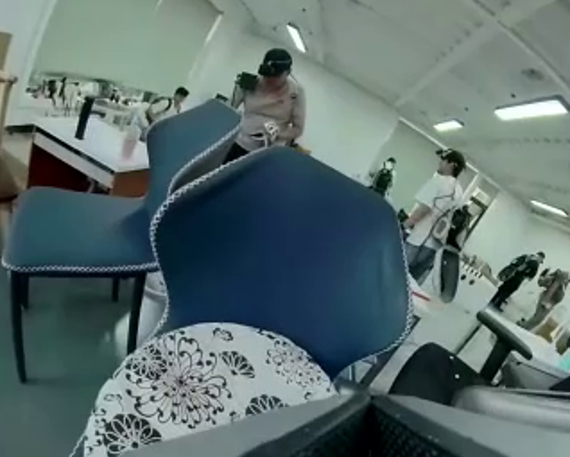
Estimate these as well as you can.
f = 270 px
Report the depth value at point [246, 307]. Somewhere near 47.4 cm.
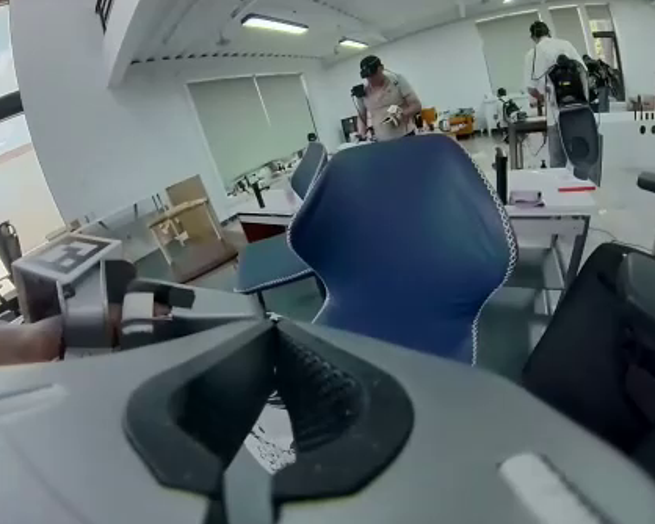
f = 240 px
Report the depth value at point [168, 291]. Somewhere near 14.5 cm.
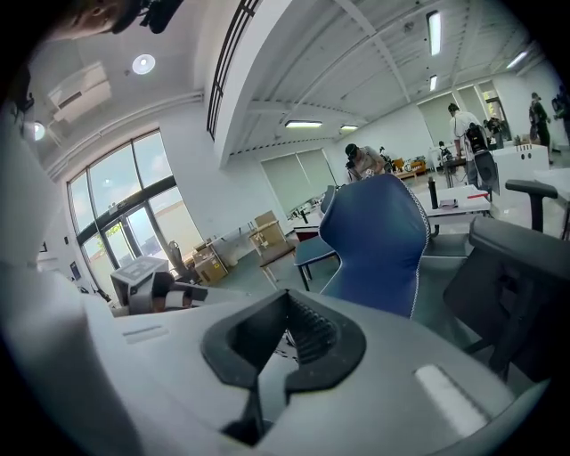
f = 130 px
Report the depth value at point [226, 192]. Somewhere near 332.2 cm.
